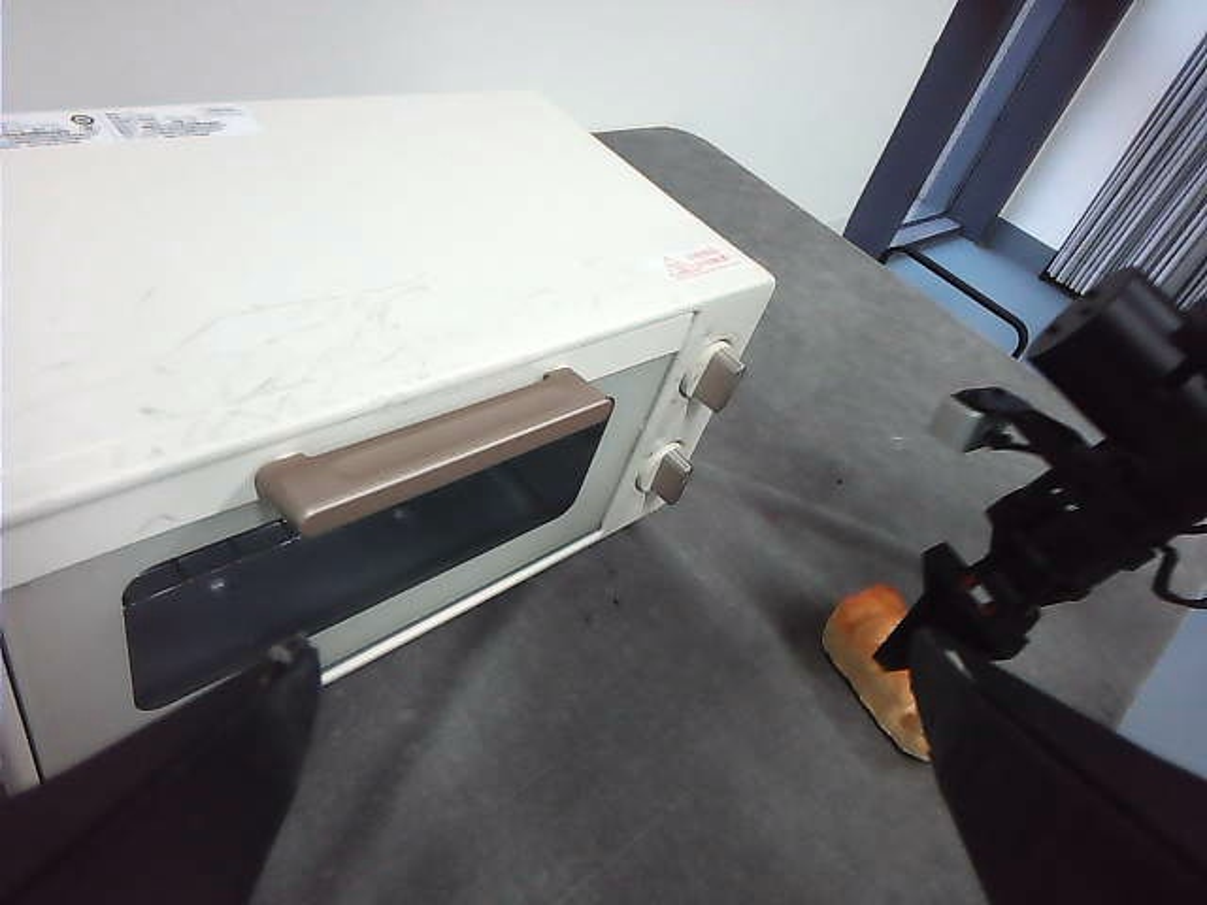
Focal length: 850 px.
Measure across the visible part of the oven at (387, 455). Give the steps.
Physical size ≈ 28.5 cm
Endpoints: (387, 98), (387, 651)
Size in the image = 651 − 98 = 553 px
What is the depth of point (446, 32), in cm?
80.4
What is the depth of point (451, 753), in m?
0.422
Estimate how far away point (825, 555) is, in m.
0.611
